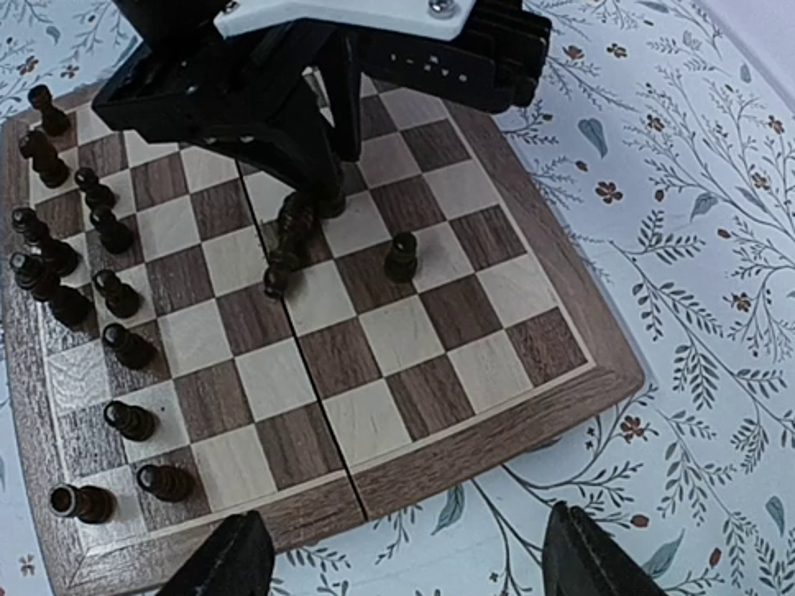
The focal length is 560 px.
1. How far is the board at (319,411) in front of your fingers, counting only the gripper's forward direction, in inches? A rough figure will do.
4 in
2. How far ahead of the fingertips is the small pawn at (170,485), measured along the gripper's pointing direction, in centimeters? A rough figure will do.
8 cm
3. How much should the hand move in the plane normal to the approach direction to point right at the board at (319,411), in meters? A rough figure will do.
0.03 m left, 0.07 m down
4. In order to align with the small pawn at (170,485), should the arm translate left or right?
left
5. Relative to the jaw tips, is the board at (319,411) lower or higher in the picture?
higher
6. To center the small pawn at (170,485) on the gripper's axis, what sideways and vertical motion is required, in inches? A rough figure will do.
4 in left, 3 in down
